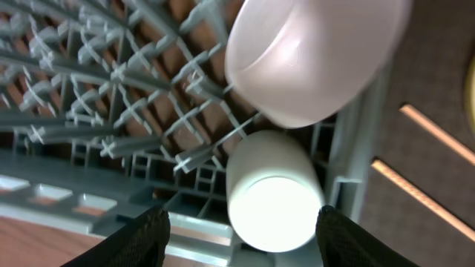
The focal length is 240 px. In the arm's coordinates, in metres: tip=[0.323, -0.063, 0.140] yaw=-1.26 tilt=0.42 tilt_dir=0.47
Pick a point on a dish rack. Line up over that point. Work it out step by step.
Dish rack: pixel (89, 148)
Going straight down, the gripper lands at: (243, 184)
Gap right in the image ≈ -0.168 m
Gap up in the image ≈ 0.011 m
Image right, in the arm's axes = (cos(yaw), sin(yaw)) = (cos(-1.26), sin(-1.26)) = (0.306, -0.952)
Image up, in the arm's axes = (-sin(yaw), cos(yaw)) = (0.952, 0.306)
Move = gap right × image right + gap up × image up = -0.168 × (0.306, -0.952) + 0.011 × (0.952, 0.306) = (-0.041, 0.163) m
New position = tip + move = (0.323, -0.063) + (-0.041, 0.163) = (0.282, 0.100) m
Length of the move = √((-0.041)² + 0.163²) = 0.168 m
Lined up to begin with (within 0.02 m)? 0.168 ≥ 0.02, so no
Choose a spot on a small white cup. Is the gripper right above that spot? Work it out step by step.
Small white cup: pixel (272, 200)
Going straight down, the gripper lands at: (243, 184)
Gap right in the image ≈ 0.018 m
Gap up in the image ≈ -0.009 m
Image right, in the arm's axes = (cos(yaw), sin(yaw)) = (cos(-1.26), sin(-1.26)) = (0.306, -0.952)
Image up, in the arm's axes = (-sin(yaw), cos(yaw)) = (0.952, 0.306)
Move = gap right × image right + gap up × image up = 0.018 × (0.306, -0.952) + (-0.009) × (0.952, 0.306) = (-0.003, -0.020) m
New position = tip + move = (0.323, -0.063) + (-0.003, -0.020) = (0.320, -0.083) m
Length of the move = √((-0.003)² + (-0.020)²) = 0.02022 m
Lined up (within 0.02 m)? 0.02022 ≥ 0.02, so no
